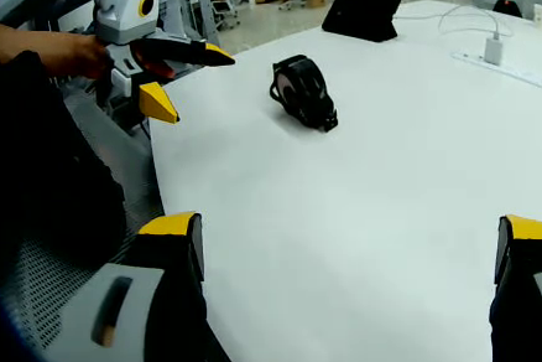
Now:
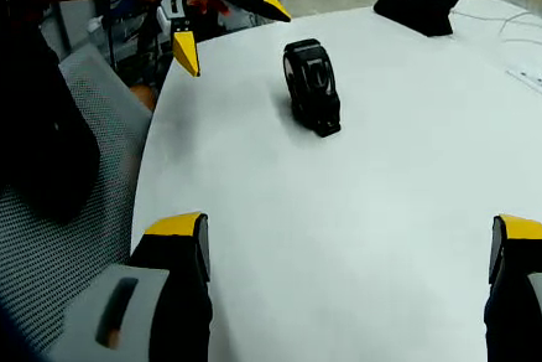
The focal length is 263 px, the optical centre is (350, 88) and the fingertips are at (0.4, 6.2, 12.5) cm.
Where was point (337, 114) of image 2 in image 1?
[332, 111]
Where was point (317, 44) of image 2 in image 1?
[304, 58]
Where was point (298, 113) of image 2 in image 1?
[300, 118]
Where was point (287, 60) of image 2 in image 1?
[282, 75]
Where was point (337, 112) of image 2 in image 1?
[332, 110]
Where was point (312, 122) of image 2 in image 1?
[314, 121]
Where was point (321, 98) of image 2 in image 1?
[317, 101]
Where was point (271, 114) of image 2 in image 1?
[272, 125]
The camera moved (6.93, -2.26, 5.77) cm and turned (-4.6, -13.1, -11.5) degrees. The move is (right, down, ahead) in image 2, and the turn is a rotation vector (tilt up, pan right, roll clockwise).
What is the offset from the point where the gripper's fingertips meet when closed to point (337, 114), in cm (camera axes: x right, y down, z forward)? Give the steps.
Same point in image 1: (332, 111)
Lens distortion: small
Without the rotation = (332, 111) rotated by (4.6, 13.1, 11.5) degrees = (390, 92)
Shift in x = 390 - 337 = 53 px
Pixels from centre = 390 - 350 = 40 px
Depth = (focal length × move right - pixels from centre × move ahead) / shift = (263 × 6.93 - 40 × 5.77) / 53 = (1822.59 - 230.8) / 53 = 1591.79 / 53 = 30.0 cm
Right of the camera = (x - centre x) × depth / focal length = (337 - 350) × 30.0 / 263 = -1.5 cm
Down from the camera = (y - centre y) × depth / focal length = (114 - 88) × 30.0 / 263 = 3.0 cm
From the fingertips = (right, down, depth) - fingertips = (-1.5, 3.0, 30.0) - (0.4, 6.2, 12.5) = (-1.9, -3.2, 17.5) cm
Between the fingers? no
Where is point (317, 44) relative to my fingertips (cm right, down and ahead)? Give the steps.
Same point in image 1: (304, 58)
Lens distortion: small
Without the rotation = (304, 58) rotated by (4.6, 13.1, 11.5) degrees = (373, 34)
Shift in x = 373 - 317 = 56 px
Pixels from centre = 373 - 350 = 23 px
Depth = (focal length × move right - pixels from centre × move ahead) / shift = (263 × 6.93 - 23 × 5.77) / 56 = (1822.59 - 132.71) / 56 = 1689.88 / 56 = 30.2 cm
Right of the camera = (x - centre x) × depth / focal length = (317 - 350) × 30.2 / 263 = -3.8 cm
Down from the camera = (y - centre y) × depth / focal length = (44 - 88) × 30.2 / 263 = -5.1 cm
From the fingertips = (right, down, depth) - fingertips = (-3.8, -5.1, 30.2) - (0.4, 6.2, 12.5) = (-4.2, -11.3, 17.7) cm
Between the fingers? no
